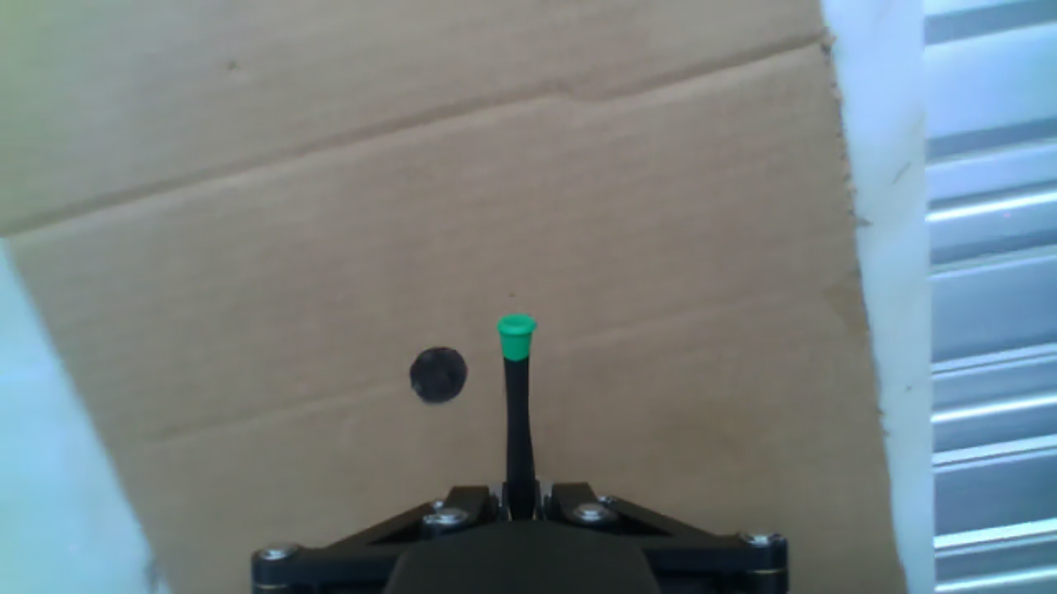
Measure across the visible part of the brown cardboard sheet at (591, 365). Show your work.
Physical span ≈ 28.5 cm
Edges: (113, 455), (860, 316)
Span in the image = sqrt((860 - 113)^2 + (455 - 316)^2) = 760 px
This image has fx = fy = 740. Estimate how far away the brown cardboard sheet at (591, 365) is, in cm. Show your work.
Distance = focal length * physical span / span in the image = 740 * 28.5 / 760 = 27.8 cm
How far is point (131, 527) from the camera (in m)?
0.30
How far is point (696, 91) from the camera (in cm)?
24.6
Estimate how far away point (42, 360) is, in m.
0.28
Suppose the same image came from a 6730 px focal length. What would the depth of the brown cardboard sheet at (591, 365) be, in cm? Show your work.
Distance = focal length * physical span / span in the image = 6730 * 28.5 / 760 = 252.4 cm
